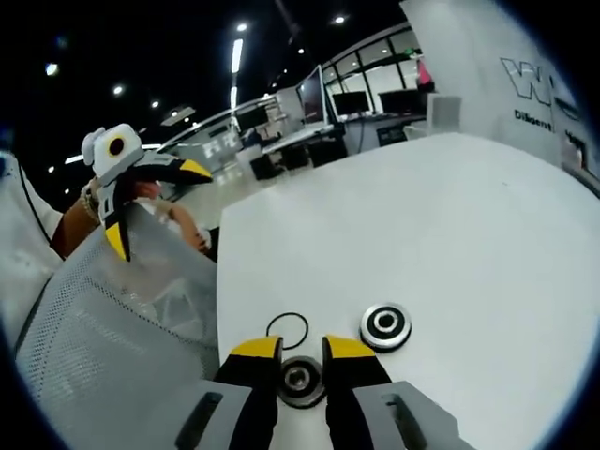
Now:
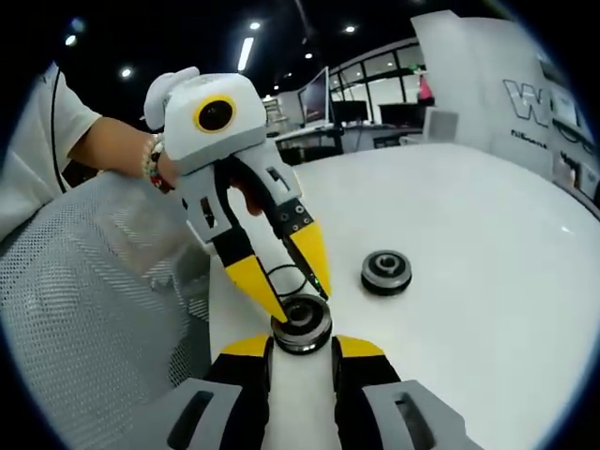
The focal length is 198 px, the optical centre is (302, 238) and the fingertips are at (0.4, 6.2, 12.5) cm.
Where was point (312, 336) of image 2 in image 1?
[309, 399]
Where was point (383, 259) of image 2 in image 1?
[382, 316]
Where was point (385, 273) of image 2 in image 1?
[384, 334]
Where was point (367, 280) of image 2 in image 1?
[366, 341]
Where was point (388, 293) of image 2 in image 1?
[388, 351]
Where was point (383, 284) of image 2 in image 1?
[383, 345]
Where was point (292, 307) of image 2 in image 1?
[291, 370]
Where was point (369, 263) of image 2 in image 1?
[368, 323]
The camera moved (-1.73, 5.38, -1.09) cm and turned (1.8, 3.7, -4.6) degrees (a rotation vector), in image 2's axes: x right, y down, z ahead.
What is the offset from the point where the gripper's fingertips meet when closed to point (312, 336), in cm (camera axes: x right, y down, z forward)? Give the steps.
Match in image 1: (309, 399)
Lens distortion: too large to triangulate
Depth by eye ~ 11.2 cm
Right of the camera ~ 0.6 cm
Down from the camera ~ 6.0 cm
Offset = (right, down, depth) - fingertips = (0.6, 6.0, 11.2) - (0.4, 6.2, 12.5) = (0.2, -0.2, -1.3) cm
Would closing now pinch that exact spot? yes
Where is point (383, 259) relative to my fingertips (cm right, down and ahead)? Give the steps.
Match in image 1: (382, 316)
Lens distortion: too large to triangulate
Depth by eye ~ 15.4 cm
Right of the camera ~ 6.7 cm
Down from the camera ~ 1.7 cm
Offset = (right, down, depth) - fingertips = (6.7, 1.7, 15.4) - (0.4, 6.2, 12.5) = (6.3, -4.5, 2.9) cm
Would closing now pinch that exact spot? no
